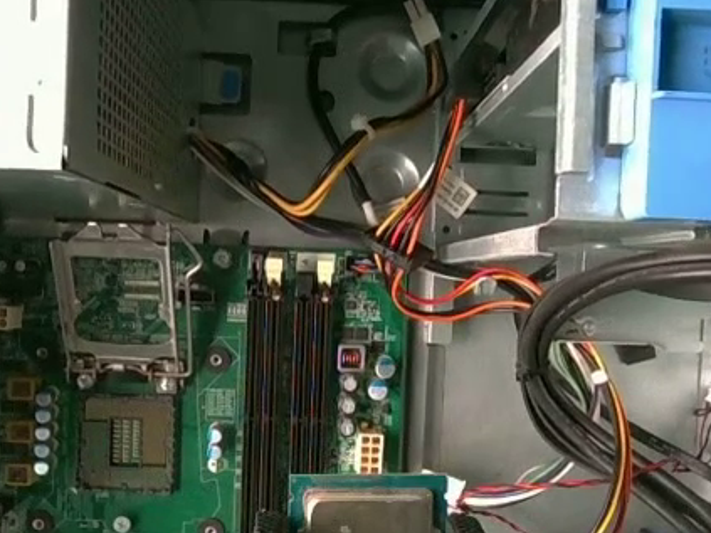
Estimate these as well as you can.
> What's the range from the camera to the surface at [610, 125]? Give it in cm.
14.1 cm
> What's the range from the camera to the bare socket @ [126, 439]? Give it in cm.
27.8 cm
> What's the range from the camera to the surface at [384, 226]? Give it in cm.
25.2 cm
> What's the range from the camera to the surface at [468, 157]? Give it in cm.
29.2 cm
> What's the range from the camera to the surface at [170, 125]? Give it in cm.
24.0 cm
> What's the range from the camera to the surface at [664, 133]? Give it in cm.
13.5 cm
